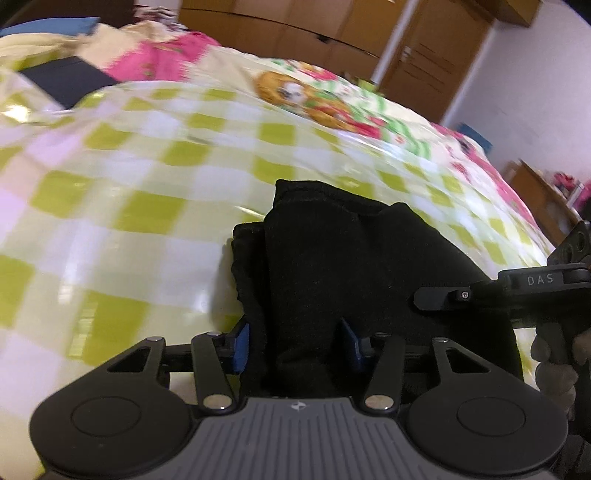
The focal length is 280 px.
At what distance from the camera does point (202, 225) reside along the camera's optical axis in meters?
0.234

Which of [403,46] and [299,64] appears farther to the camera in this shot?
[403,46]

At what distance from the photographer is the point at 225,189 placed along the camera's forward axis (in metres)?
0.274

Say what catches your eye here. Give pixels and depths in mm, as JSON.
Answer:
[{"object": "checked bedspread", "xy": [148, 155], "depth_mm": 272}, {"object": "checked bed cover", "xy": [111, 166], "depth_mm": 237}]

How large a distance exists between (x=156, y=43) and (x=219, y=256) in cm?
93.8

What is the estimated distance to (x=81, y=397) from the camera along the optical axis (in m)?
0.048

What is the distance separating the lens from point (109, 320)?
0.154 metres

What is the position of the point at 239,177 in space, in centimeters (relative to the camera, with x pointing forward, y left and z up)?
(29.3, 6.4, 8.8)

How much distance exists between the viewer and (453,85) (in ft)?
7.525

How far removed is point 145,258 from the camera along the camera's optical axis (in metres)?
0.194

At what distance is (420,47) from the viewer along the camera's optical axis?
201.7 cm

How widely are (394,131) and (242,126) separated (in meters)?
0.574

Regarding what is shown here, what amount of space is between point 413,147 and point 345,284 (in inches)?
24.46

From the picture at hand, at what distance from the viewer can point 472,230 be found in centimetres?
45.4

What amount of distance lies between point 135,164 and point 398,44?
294.9cm

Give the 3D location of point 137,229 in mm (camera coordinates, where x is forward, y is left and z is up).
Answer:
(206, 137, 23)

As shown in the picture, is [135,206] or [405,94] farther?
[405,94]

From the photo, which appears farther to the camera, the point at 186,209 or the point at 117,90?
the point at 117,90
